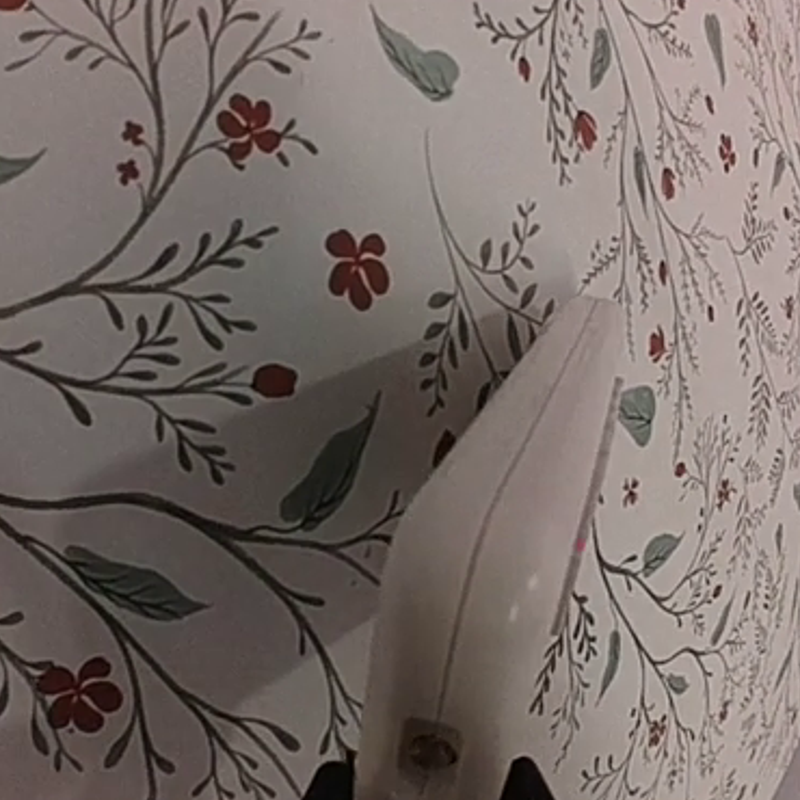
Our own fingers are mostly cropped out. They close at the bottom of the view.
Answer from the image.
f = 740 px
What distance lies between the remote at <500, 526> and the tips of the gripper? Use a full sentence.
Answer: The separation between the fingertips and the remote at <500, 526> measures 0.046 meters.
